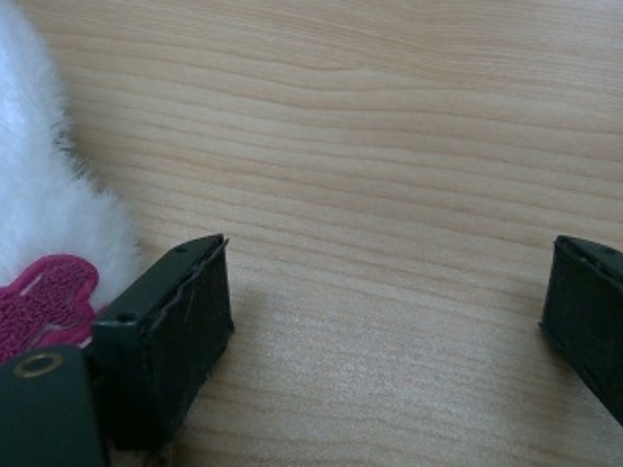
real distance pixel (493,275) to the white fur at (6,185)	6 in
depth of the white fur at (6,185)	5 in
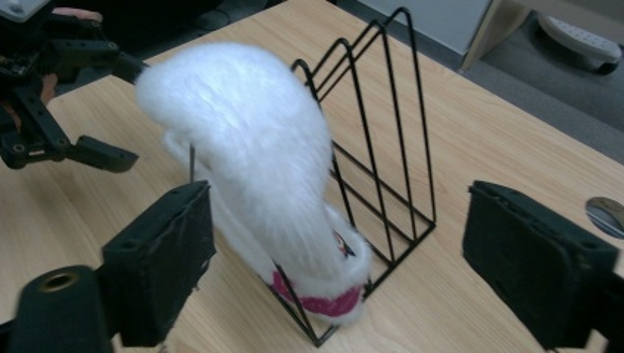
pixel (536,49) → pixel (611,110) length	17 in
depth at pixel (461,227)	12 in
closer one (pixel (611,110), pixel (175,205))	pixel (175,205)
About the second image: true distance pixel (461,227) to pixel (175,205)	12 in
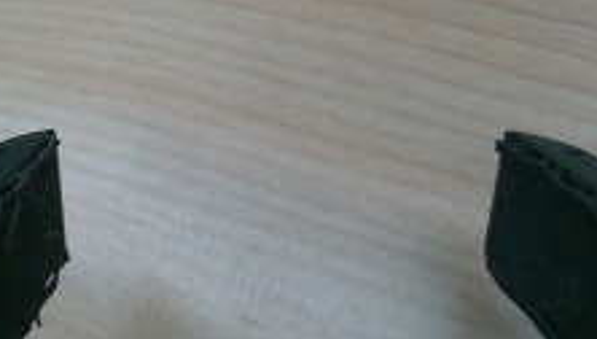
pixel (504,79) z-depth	6 in
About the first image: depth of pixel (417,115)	6 in
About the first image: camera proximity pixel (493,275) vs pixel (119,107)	pixel (493,275)
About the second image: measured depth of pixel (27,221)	12 in
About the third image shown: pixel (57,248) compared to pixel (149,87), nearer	pixel (57,248)
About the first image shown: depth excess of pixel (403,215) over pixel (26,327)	1 in
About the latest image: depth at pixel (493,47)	6 in
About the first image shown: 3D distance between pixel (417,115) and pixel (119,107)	4 in
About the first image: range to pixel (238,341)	5 in
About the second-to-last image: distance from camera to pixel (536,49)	59 in
